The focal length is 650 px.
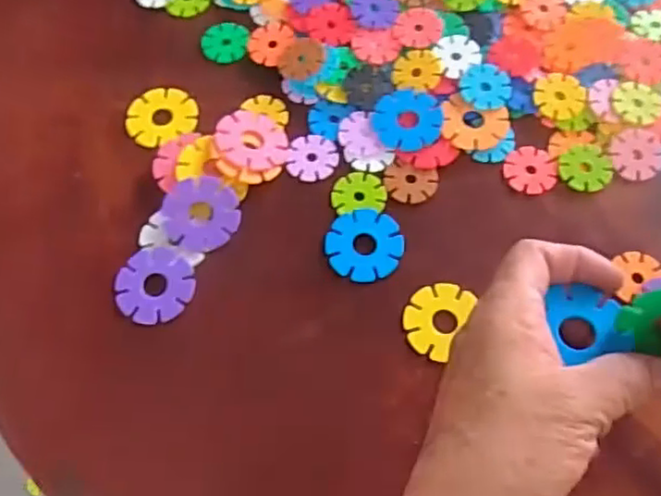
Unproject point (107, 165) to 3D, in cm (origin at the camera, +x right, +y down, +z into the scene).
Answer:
(-13.6, -5.0, 39.7)

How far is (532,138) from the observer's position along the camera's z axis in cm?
39.9

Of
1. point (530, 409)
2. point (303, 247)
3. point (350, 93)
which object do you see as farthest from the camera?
point (350, 93)

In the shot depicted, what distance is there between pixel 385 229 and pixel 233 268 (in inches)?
3.53

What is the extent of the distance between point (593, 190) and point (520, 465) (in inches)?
8.82

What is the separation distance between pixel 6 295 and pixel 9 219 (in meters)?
0.05

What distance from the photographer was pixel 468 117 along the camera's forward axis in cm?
40.1

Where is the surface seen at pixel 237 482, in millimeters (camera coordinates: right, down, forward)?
(-47, 118, 327)

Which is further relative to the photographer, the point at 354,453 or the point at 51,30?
the point at 51,30

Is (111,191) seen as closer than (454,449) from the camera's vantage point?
No

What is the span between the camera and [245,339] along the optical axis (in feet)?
1.16

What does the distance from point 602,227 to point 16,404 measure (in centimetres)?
33.4

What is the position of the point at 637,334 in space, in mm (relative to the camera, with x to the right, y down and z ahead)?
(122, 34, 253)

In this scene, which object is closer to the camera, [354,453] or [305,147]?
[354,453]

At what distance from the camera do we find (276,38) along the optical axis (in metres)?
0.43

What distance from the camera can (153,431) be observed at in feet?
1.07

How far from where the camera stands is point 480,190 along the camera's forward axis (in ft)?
1.27

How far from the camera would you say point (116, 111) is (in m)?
0.41

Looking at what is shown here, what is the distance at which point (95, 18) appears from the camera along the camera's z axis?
0.45 meters

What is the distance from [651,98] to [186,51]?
0.985 feet

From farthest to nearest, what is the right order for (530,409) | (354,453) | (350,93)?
(350,93) → (354,453) → (530,409)

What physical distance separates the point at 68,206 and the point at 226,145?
0.10 m

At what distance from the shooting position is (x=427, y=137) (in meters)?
0.39
